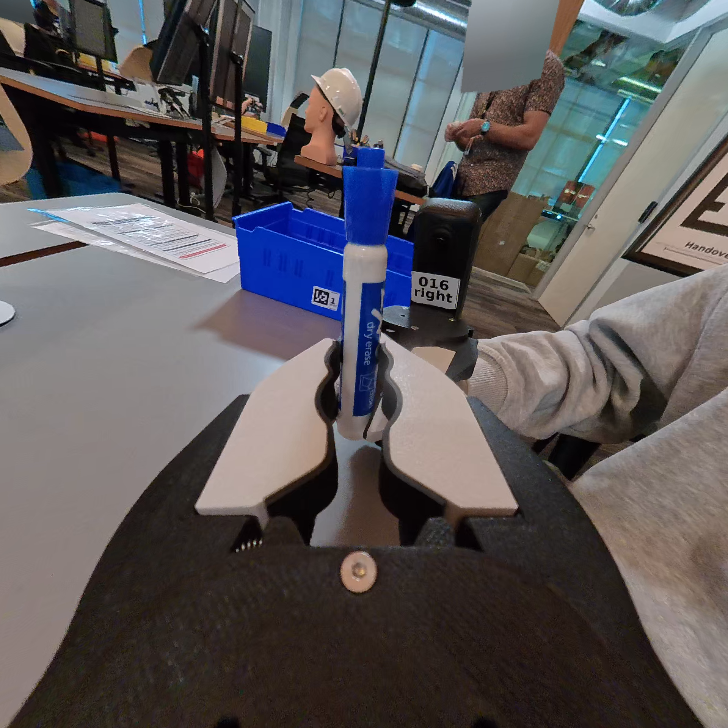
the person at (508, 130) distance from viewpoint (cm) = 160
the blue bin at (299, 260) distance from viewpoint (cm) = 42
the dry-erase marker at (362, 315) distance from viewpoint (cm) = 12
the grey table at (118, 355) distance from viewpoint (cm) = 30
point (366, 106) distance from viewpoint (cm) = 260
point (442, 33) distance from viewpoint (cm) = 484
